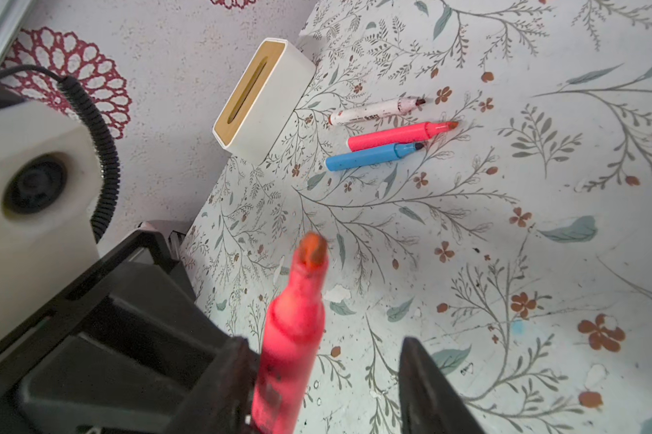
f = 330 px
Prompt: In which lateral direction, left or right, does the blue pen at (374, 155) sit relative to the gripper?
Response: right

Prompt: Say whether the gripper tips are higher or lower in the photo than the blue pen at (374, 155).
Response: lower

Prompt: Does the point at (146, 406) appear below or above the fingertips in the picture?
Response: below

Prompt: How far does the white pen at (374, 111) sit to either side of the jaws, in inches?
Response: right: 2.2in

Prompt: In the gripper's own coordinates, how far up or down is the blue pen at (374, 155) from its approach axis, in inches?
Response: down: 1.7in

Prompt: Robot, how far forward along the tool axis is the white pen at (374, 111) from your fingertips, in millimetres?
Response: 267mm

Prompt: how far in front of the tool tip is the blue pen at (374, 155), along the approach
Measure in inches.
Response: 8.9in

